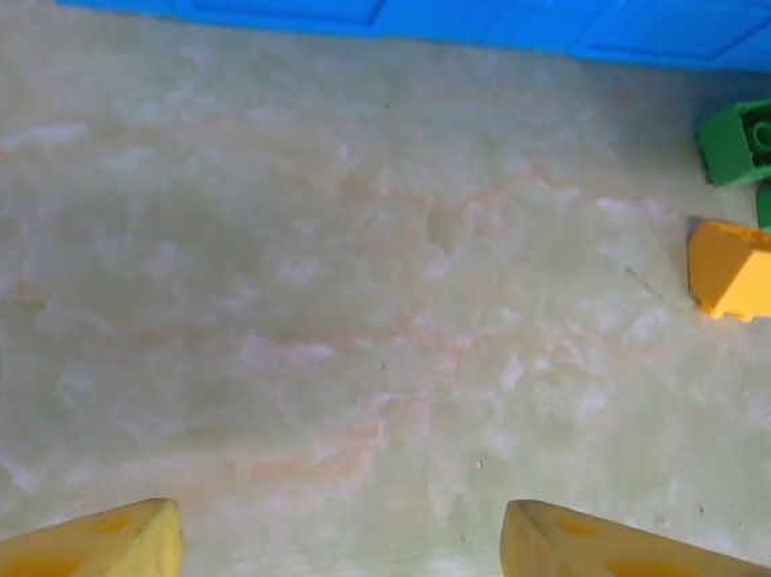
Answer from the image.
Mirror this picture across its vertical midline: is the orange lego at (730,255) now left or right of centre?
left
Suppose the robot wants the orange lego at (730,255) to leave its view as fast as possible. Should it rotate the camera left or right?
left
